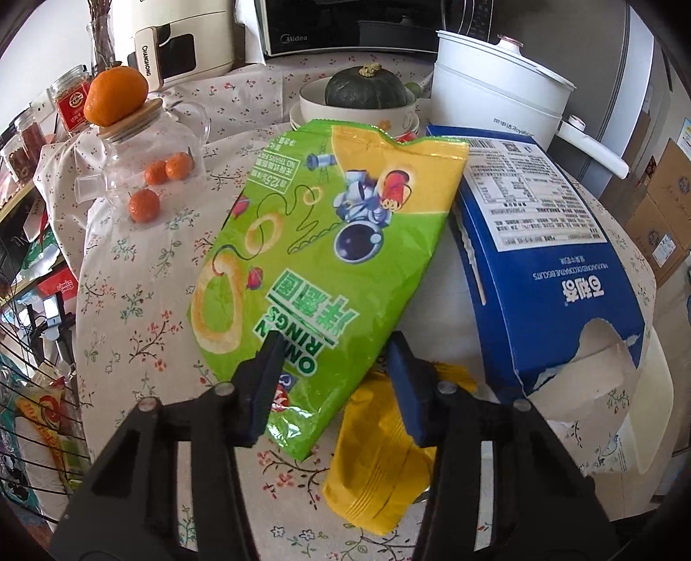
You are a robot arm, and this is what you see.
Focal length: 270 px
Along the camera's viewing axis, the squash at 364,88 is 240 mm out.
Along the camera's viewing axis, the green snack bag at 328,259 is 128 mm out.
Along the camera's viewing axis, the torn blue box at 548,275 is 82 mm out.
